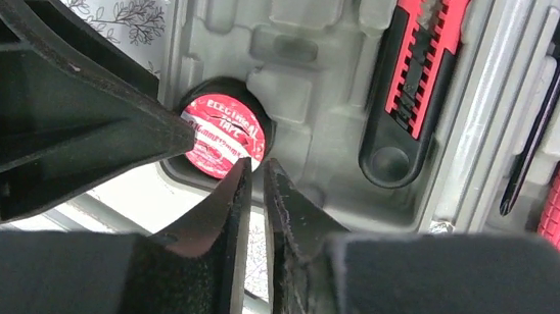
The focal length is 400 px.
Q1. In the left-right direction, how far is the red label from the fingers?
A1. Left 1.2 cm

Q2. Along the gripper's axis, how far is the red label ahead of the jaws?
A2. Roughly 2.4 cm

